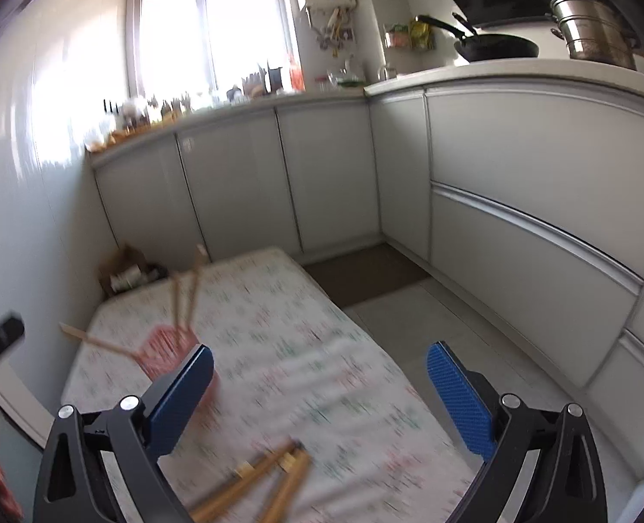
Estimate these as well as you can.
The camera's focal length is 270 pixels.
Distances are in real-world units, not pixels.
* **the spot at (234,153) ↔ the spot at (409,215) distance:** 73.4 centimeters
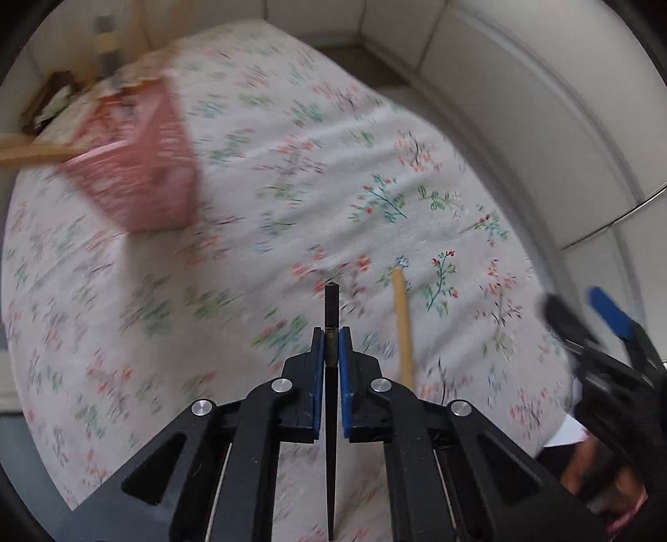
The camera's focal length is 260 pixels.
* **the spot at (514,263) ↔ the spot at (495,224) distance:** 4.3 centimeters
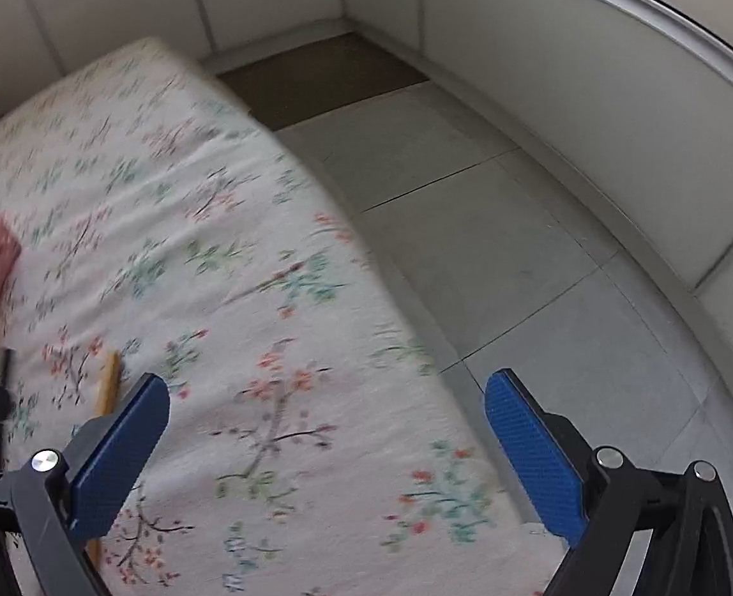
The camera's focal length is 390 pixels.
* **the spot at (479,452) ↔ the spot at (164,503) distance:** 14.7 centimeters
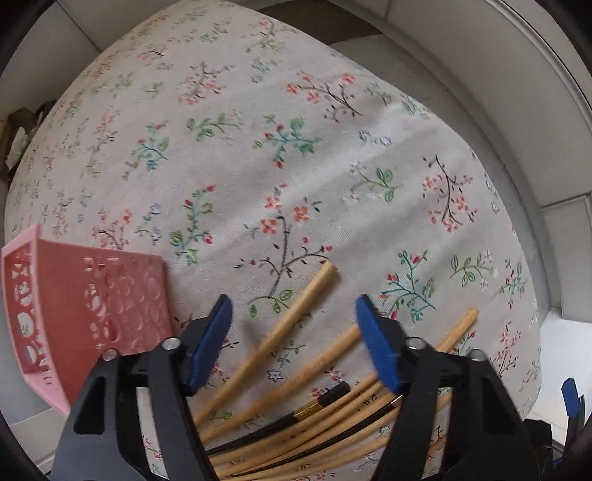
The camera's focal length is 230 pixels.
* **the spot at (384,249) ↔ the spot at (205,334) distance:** 9.8 centimeters
